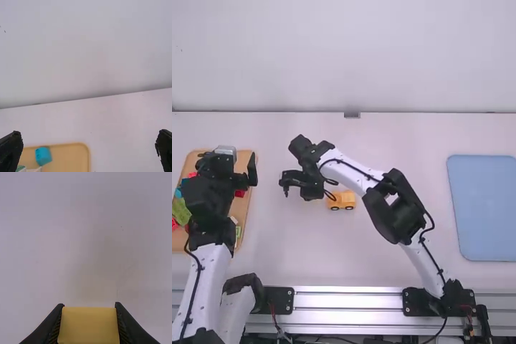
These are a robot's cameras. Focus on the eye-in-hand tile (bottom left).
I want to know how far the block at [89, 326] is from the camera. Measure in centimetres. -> about 7.5 centimetres
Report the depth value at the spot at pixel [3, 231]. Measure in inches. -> about 5.7 inches
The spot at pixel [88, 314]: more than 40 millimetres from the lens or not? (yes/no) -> yes
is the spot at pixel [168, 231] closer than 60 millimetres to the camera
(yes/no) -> no
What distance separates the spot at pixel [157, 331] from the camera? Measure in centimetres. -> about 14.4 centimetres
